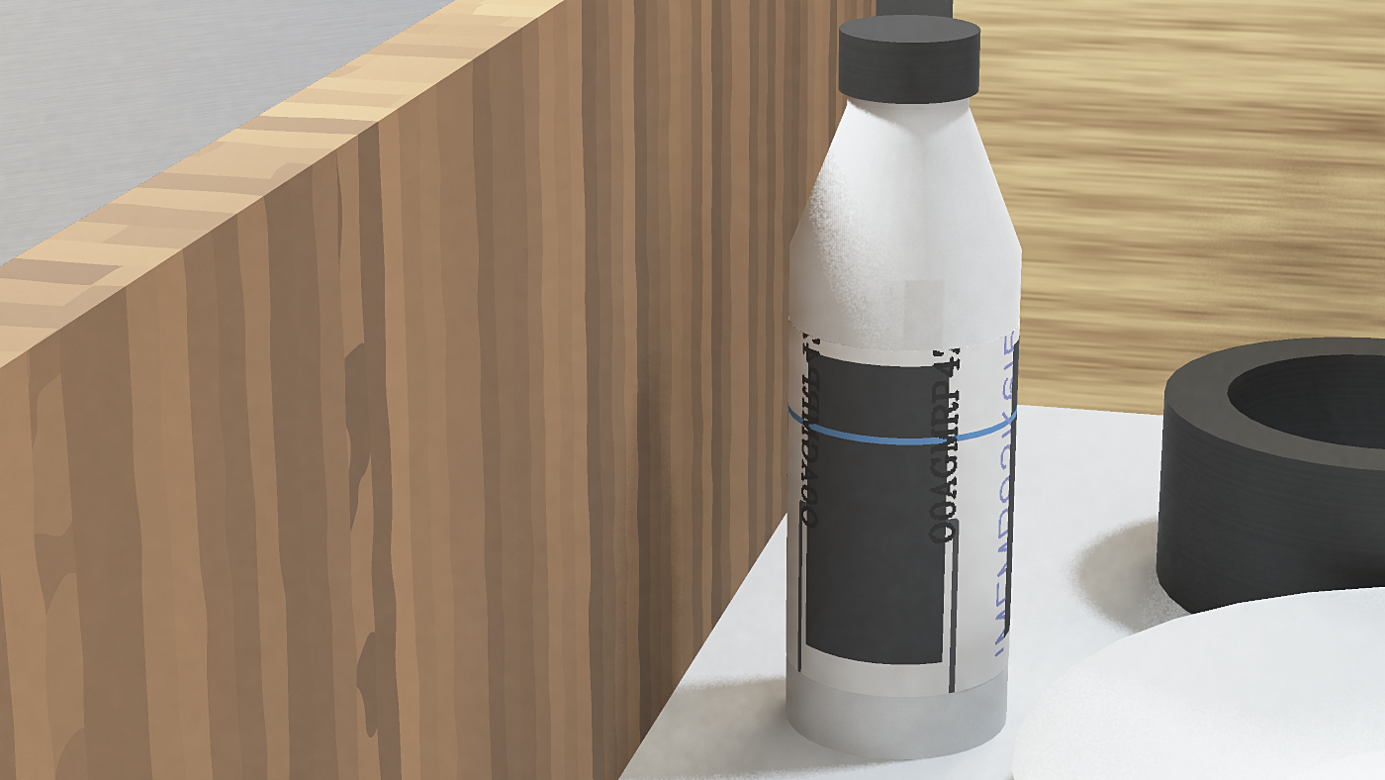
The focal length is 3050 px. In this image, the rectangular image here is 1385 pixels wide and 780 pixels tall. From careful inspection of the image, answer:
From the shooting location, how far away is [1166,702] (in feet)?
2.17

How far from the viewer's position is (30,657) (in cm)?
37.3

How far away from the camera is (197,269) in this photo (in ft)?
1.36

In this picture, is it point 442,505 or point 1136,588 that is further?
point 1136,588

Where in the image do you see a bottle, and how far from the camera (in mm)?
(902,409), 646 mm

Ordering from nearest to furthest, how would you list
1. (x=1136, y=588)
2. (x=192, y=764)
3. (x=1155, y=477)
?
(x=192, y=764) < (x=1136, y=588) < (x=1155, y=477)

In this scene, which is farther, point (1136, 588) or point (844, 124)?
point (1136, 588)

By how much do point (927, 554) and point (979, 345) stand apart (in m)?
0.05

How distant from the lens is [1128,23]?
1146 millimetres

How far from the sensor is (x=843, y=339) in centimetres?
64.6

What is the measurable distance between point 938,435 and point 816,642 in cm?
5.7

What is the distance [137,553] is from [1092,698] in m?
0.30

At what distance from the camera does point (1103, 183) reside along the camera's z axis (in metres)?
1.17

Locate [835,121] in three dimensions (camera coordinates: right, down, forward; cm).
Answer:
(4.0, -7.5, 84.7)

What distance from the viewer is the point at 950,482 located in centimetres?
65.3

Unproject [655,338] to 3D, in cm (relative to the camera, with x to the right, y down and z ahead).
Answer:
(-0.8, -1.1, 66.6)

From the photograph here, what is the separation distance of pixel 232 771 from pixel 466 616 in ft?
0.36

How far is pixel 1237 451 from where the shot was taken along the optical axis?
2.384ft
